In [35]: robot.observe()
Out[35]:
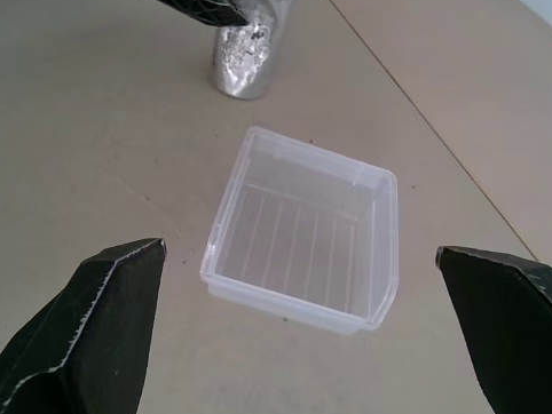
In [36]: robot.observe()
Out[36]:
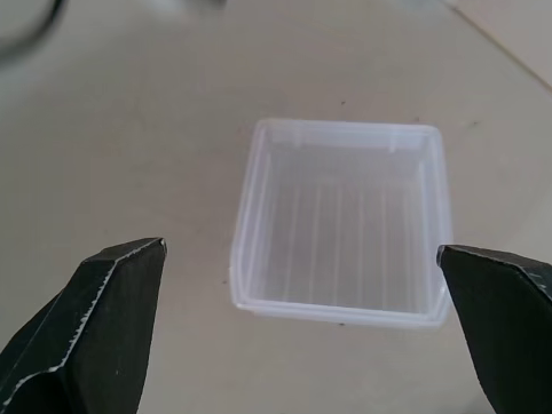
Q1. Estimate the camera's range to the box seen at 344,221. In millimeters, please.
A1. 268 millimetres

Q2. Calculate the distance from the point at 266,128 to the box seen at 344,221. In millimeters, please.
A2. 74 millimetres

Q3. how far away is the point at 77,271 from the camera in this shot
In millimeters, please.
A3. 73 millimetres

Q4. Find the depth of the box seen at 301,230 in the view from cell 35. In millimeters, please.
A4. 306 millimetres

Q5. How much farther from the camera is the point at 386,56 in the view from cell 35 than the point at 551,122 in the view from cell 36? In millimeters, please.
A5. 194 millimetres

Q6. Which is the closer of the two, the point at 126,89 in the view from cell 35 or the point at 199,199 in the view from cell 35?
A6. The point at 199,199 in the view from cell 35

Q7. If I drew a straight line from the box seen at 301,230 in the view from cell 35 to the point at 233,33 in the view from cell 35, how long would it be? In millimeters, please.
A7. 155 millimetres

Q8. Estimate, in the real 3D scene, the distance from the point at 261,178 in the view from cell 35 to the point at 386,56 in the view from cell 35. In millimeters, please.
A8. 275 millimetres

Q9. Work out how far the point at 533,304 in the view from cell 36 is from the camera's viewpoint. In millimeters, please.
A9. 71 millimetres

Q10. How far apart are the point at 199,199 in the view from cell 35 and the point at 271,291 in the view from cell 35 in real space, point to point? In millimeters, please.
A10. 89 millimetres

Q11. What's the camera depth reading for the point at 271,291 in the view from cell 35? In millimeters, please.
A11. 247 millimetres

